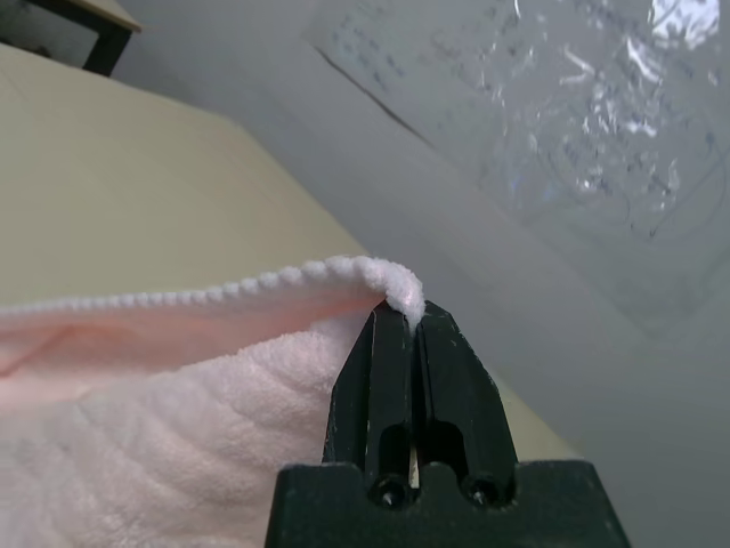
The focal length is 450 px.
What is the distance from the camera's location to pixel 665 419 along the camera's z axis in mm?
1193

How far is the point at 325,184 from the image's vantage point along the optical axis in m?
1.44

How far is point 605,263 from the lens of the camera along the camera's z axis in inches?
47.34

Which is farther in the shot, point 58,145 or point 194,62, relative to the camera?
point 194,62

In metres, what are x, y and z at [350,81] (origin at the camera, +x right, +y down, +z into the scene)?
(-0.027, -0.602, 1.391)

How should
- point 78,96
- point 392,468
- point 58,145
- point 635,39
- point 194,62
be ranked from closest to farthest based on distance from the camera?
point 392,468 < point 58,145 < point 78,96 < point 635,39 < point 194,62

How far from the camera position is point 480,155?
1.28 meters

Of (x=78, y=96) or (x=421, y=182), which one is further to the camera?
(x=421, y=182)

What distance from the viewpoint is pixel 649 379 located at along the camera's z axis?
47.04 inches

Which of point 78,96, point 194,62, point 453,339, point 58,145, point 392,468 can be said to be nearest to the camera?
point 392,468

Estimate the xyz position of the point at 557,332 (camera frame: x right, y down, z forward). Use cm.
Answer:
(55.7, 16.3, 125.9)

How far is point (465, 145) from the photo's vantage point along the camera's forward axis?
1.29m

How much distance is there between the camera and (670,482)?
1206 millimetres

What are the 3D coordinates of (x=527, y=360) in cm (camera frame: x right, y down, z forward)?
(48.6, 24.7, 129.2)

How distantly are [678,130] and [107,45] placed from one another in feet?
5.38

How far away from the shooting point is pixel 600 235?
120.0 cm

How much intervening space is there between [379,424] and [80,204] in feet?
1.73

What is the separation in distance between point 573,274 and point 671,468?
0.59 m

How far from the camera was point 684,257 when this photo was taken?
1.14 m

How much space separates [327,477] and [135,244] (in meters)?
0.51

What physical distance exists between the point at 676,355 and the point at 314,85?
51.46 inches

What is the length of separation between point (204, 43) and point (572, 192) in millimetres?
1303

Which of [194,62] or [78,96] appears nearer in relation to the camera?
[78,96]
